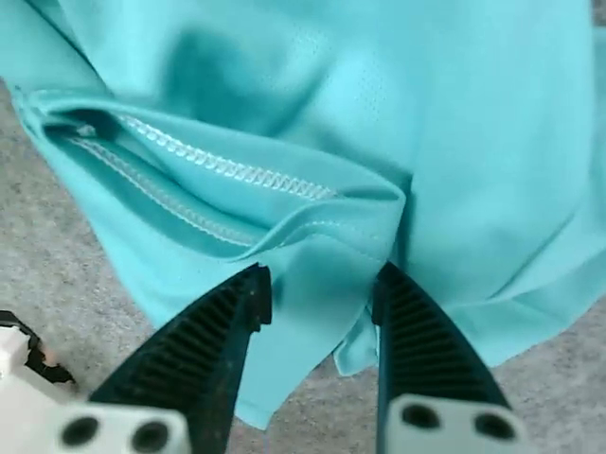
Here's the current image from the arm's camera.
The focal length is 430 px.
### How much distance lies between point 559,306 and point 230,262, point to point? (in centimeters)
About 11.2 centimeters, straight-line.

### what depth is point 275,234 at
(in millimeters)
Approximately 129 millimeters.

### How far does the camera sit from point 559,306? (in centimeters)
It's about 14.7 centimeters away.

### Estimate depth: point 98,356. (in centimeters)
Somewhere near 23.2 centimeters.

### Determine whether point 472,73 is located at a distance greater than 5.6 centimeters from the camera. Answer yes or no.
yes

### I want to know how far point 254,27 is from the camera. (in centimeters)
Maybe 10.9 centimeters.

